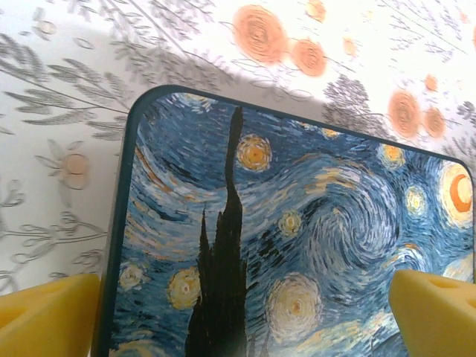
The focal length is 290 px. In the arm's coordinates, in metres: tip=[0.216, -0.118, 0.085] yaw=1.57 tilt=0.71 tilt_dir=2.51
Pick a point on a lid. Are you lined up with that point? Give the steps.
Lid: at (297, 223)
Going straight down, the gripper lands at: (246, 284)
Offset right in the picture ≈ 0.019 m
Offset up in the picture ≈ 0.019 m
Picture right, in the arm's axes = (cos(yaw), sin(yaw)) = (cos(1.57), sin(1.57)) = (0.001, 1.000)
Picture up, in the arm's axes = (-sin(yaw), cos(yaw)) = (-1.000, 0.001)
Move = offset right * picture right + offset up * picture up = 0.019 * (0.001, 1.000) + 0.019 * (-1.000, 0.001) = (-0.019, 0.019) m
Target = tip + move = (0.216, -0.118) + (-0.019, 0.019) = (0.197, -0.099) m
Length of the move = sqrt((-0.019)^2 + 0.019^2) = 0.027 m
Lined up (within 0.02 m)? 0.027 >= 0.02, so no
